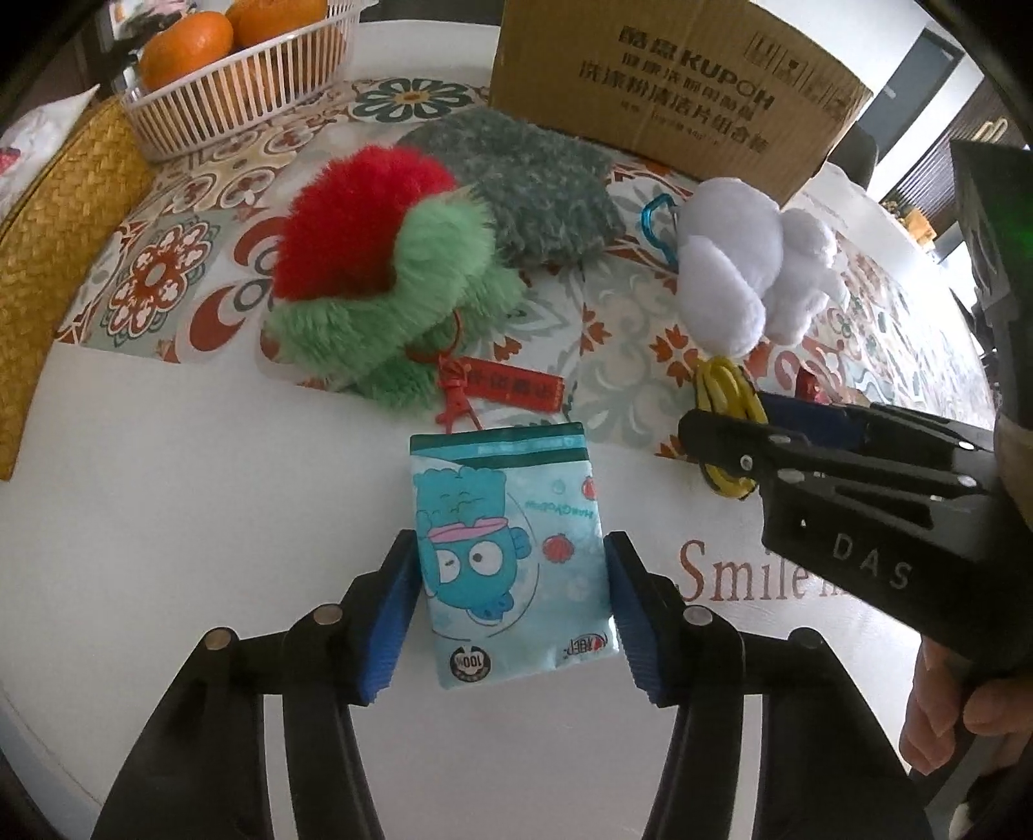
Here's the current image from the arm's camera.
<question>Can you tell whether the teal packet is broader than 10 cm? (Y/N)</question>
<answer>N</answer>
<question>For the teal packet and the patterned cloth at <192, 296>, whose distance to the camera is larger?</question>
<answer>the patterned cloth</answer>
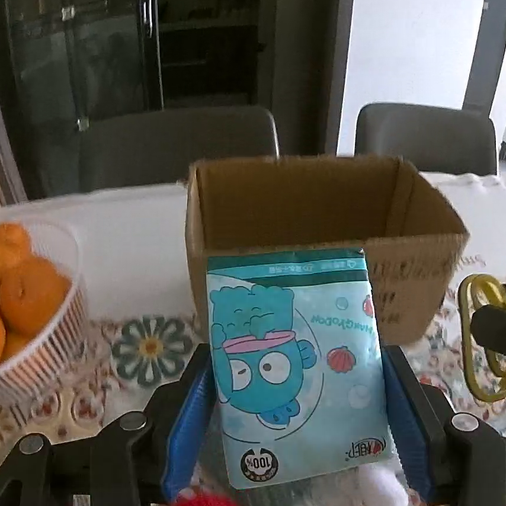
<question>For the teal packet and the box at <372, 204>, whose distance to the camera is larger?</question>
<answer>the box</answer>
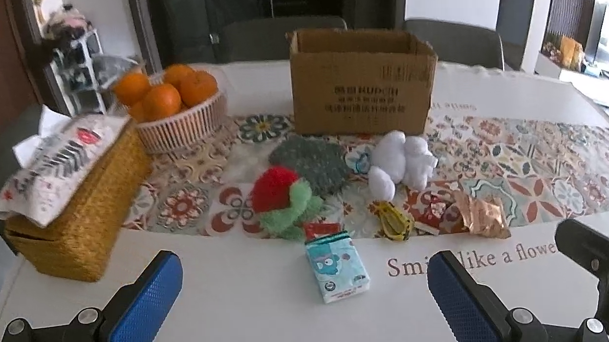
<question>For the tissue pack and the patterned cloth at <548, 172>, whose distance to the camera is larger?</question>
<answer>the patterned cloth</answer>
